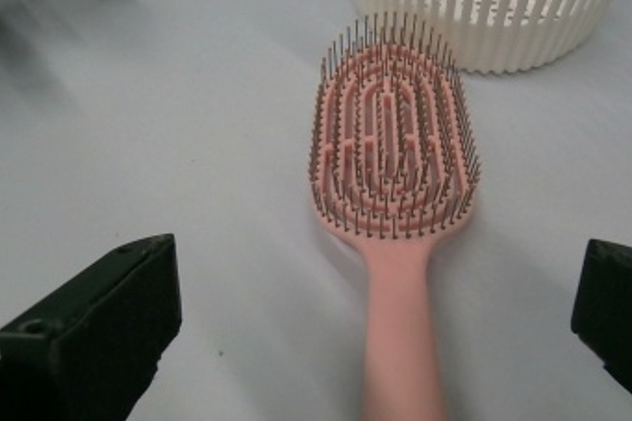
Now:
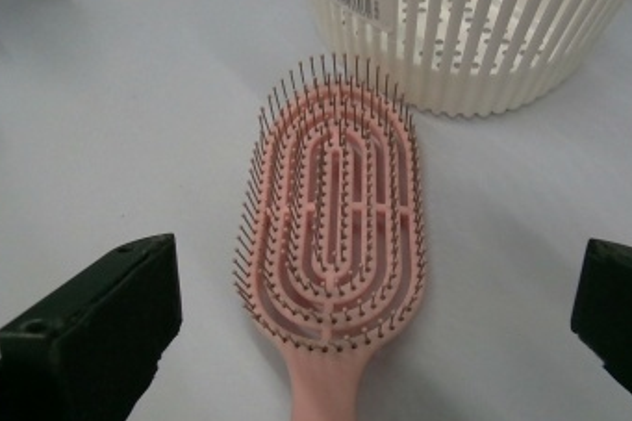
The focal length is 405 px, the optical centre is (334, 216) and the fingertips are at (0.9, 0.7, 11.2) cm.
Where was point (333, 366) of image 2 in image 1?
[405, 248]
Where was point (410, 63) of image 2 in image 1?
[450, 19]
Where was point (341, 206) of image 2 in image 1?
[396, 138]
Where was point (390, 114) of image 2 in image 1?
[433, 67]
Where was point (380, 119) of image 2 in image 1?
[425, 71]
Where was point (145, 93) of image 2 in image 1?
[208, 65]
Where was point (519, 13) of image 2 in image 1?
out of view
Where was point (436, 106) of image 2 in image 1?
[471, 64]
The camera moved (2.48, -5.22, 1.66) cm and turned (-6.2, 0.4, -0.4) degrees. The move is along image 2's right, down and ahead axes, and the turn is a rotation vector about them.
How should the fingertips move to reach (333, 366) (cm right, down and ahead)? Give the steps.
In image 1: (405, 248)
Lens distortion: small
Corrected for the turn = (405, 248) rotated by (6.2, -0.4, 0.4) degrees = (402, 205)
Disparity in y = 205 - 366 = -161 px
Pixels from centre = 205 - 216 = -11 px
Depth = (focal length * move down - pixels from centre * move ahead) / disparity = (405 * (-5.22) - (-11) * 1.66) / (-161) = (-2114.1 - (-18.26)) / (-161) = -2095.84 / (-161) = 13.0 cm
Right of the camera = (x - centre x) * depth / focal length = (333 - 334) * 13.0 / 405 = 0.0 cm
Down from the camera = (y - centre y) * depth / focal length = (366 - 216) * 13.0 / 405 = 4.8 cm
From the fingertips = (right, down, depth) - fingertips = (0.0, 4.8, 13.0) - (0.9, 0.7, 11.2) = (-0.9, 4.1, 1.8) cm
Between the fingers? no
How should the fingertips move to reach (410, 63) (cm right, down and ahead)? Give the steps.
In image 1: (450, 19)
Lens distortion: small
Corrected for the turn = (450, 19) rotated by (6.2, -0.4, 0.4) degrees = (456, -37)
Disparity in y = -37 - 63 = -100 px
Pixels from centre = -37 - 216 = -253 px
Depth = (focal length * move down - pixels from centre * move ahead) / disparity = (405 * (-5.22) - (-253) * 1.66) / (-100) = (-2114.1 - (-419.98)) / (-100) = -1694.12 / (-100) = 16.9 cm
Right of the camera = (x - centre x) * depth / focal length = (410 - 334) * 16.9 / 405 = 3.2 cm
Down from the camera = (y - centre y) * depth / focal length = (63 - 216) * 16.9 / 405 = -6.4 cm
From the fingertips = (right, down, depth) - fingertips = (3.2, -6.4, 16.9) - (0.9, 0.7, 11.2) = (2.3, -7.1, 5.7) cm
Between the fingers? no
